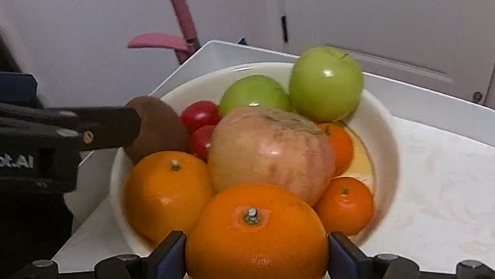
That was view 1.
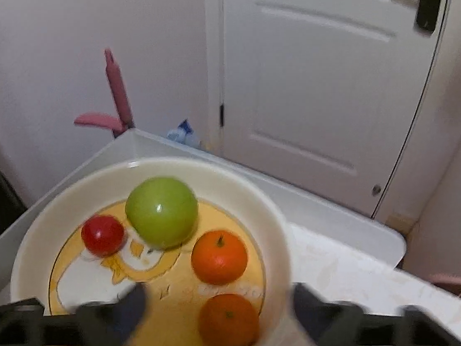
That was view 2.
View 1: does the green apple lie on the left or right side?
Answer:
right
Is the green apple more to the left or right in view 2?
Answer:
left
